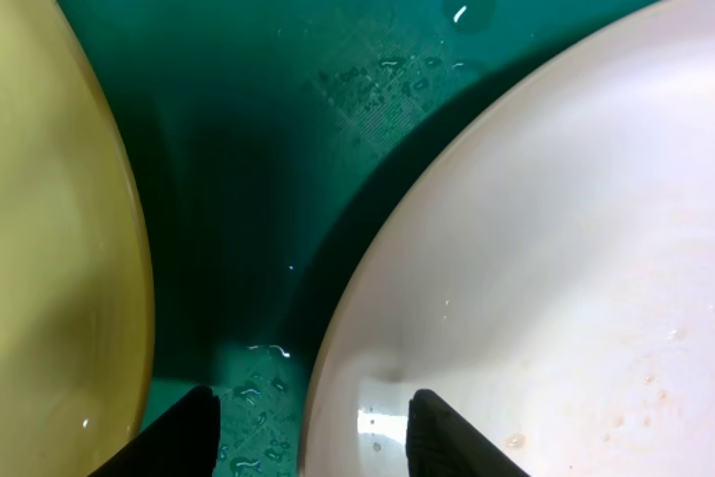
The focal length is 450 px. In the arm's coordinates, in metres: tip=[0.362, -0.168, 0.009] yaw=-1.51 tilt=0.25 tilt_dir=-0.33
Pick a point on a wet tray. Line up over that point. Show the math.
Wet tray: at (243, 165)
Going straight down, the gripper lands at: (305, 386)
Gap right in the image ~ -0.014 m
Gap up in the image ~ 0.051 m
Image right, in the arm's axes = (cos(yaw), sin(yaw)) = (cos(-1.51), sin(-1.51)) = (0.061, -0.998)
Image up, in the arm's axes = (-sin(yaw), cos(yaw)) = (0.998, 0.061)
Move = gap right * image right + gap up * image up = -0.014 * (0.061, -0.998) + 0.051 * (0.998, 0.061) = (0.050, 0.017) m
Target = tip + move = (0.362, -0.168) + (0.050, 0.017) = (0.412, -0.151) m
Length of the move = sqrt(0.050**2 + 0.017**2) = 0.053 m
Lined up before the move (within 0.02 m)? 0.053 >= 0.02, so no
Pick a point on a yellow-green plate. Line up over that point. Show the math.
Yellow-green plate: at (7, 208)
Going straight down, the gripper lands at: (305, 386)
Gap right in the image ~ -0.061 m
Gap up in the image ~ 0.043 m
Image right, in the arm's axes = (cos(yaw), sin(yaw)) = (cos(-1.51), sin(-1.51)) = (0.061, -0.998)
Image up, in the arm's axes = (-sin(yaw), cos(yaw)) = (0.998, 0.061)
Move = gap right * image right + gap up * image up = -0.061 * (0.061, -0.998) + 0.043 * (0.998, 0.061) = (0.039, 0.064) m
Target = tip + move = (0.362, -0.168) + (0.039, 0.064) = (0.401, -0.104) m
Length of the move = sqrt(0.039**2 + 0.064**2) = 0.075 m
Lined up before the move (within 0.02 m)? 0.075 >= 0.02, so no
